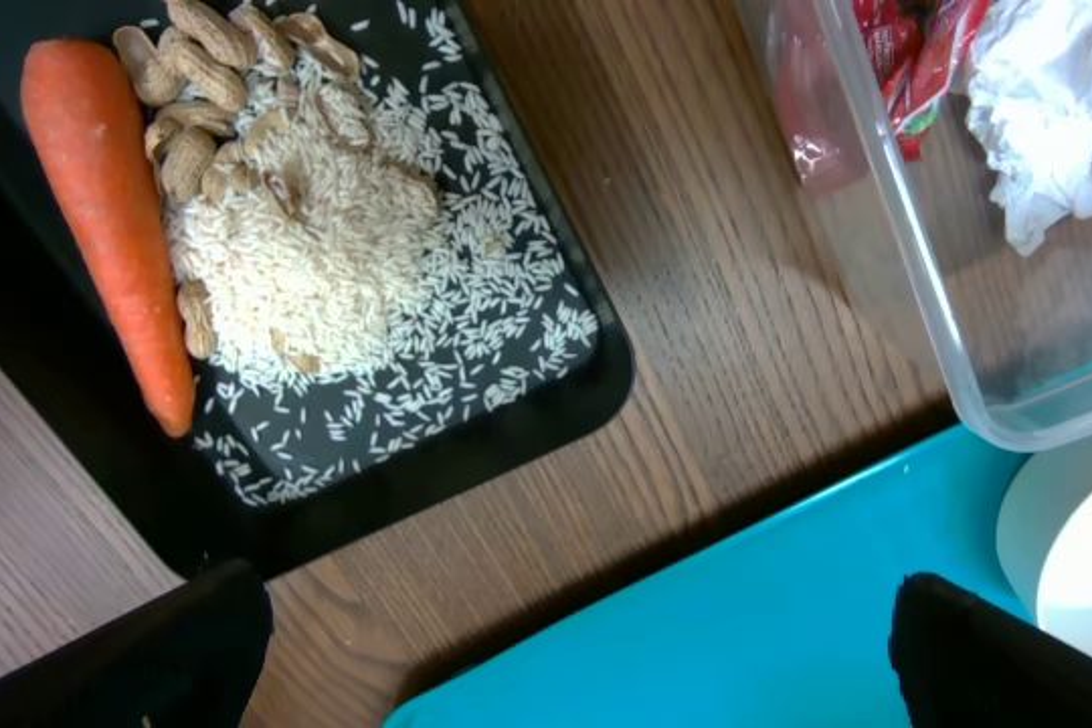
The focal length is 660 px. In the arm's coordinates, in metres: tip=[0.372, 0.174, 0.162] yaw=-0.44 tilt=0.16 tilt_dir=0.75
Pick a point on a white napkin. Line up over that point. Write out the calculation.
White napkin: at (1054, 47)
Going straight down, the gripper lands at: (556, 323)
Offset right in the picture ≈ 0.155 m
Offset up in the picture ≈ 0.095 m
Picture right, in the arm's axes = (cos(yaw), sin(yaw)) = (cos(-0.44), sin(-0.44)) = (0.905, -0.426)
Picture up, in the arm's axes = (-sin(yaw), cos(yaw)) = (0.426, 0.905)
Move = offset right × picture right + offset up × picture up = 0.155 × (0.905, -0.426) + 0.095 × (0.426, 0.905) = (0.181, 0.020) m
Target = tip + move = (0.372, 0.174) + (0.181, 0.020) = (0.553, 0.194) m
Length of the move = √(0.181² + 0.020²) = 0.182 m
Lined up already (within 0.02 m)? 0.182 ≥ 0.02, so no
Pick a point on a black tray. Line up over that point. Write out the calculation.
Black tray: at (11, 282)
Going straight down, the gripper lands at: (556, 323)
Offset right in the picture ≈ -0.188 m
Offset up in the picture ≈ 0.019 m
Picture right, in the arm's axes = (cos(yaw), sin(yaw)) = (cos(-0.44), sin(-0.44)) = (0.905, -0.426)
Picture up, in the arm's axes = (-sin(yaw), cos(yaw)) = (0.426, 0.905)
Move = offset right × picture right + offset up × picture up = -0.188 × (0.905, -0.426) + 0.019 × (0.426, 0.905) = (-0.162, 0.097) m
Target = tip + move = (0.372, 0.174) + (-0.162, 0.097) = (0.210, 0.271) m
Length of the move = √((-0.162)² + 0.097²) = 0.189 m
Lined up already (within 0.02 m)? 0.189 ≥ 0.02, so no
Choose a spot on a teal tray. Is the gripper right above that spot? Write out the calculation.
Teal tray: at (739, 644)
Going straight down, the gripper lands at: (556, 323)
Offset right in the picture ≈ 0.084 m
Offset up in the picture ≈ -0.154 m
Picture right, in the arm's axes = (cos(yaw), sin(yaw)) = (cos(-0.44), sin(-0.44)) = (0.905, -0.426)
Picture up, in the arm's axes = (-sin(yaw), cos(yaw)) = (0.426, 0.905)
Move = offset right × picture right + offset up × picture up = 0.084 × (0.905, -0.426) + (-0.154) × (0.426, 0.905) = (0.010, -0.175) m
Target = tip + move = (0.372, 0.174) + (0.010, -0.175) = (0.382, -0.001) m
Length of the move = √(0.010² + (-0.175)²) = 0.175 m
Lined up (within 0.02 m)? 0.175 ≥ 0.02, so no
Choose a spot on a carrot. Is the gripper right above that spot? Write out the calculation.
Carrot: at (79, 98)
Going straight down, the gripper lands at: (556, 323)
Offset right in the picture ≈ -0.145 m
Offset up in the picture ≈ 0.078 m
Picture right, in the arm's axes = (cos(yaw), sin(yaw)) = (cos(-0.44), sin(-0.44)) = (0.905, -0.426)
Picture up, in the arm's axes = (-sin(yaw), cos(yaw)) = (0.426, 0.905)
Move = offset right × picture right + offset up × picture up = -0.145 × (0.905, -0.426) + 0.078 × (0.426, 0.905) = (-0.098, 0.132) m
Target = tip + move = (0.372, 0.174) + (-0.098, 0.132) = (0.274, 0.306) m
Length of the move = √((-0.098)² + 0.132²) = 0.164 m
Lined up (within 0.02 m)? 0.164 ≥ 0.02, so no
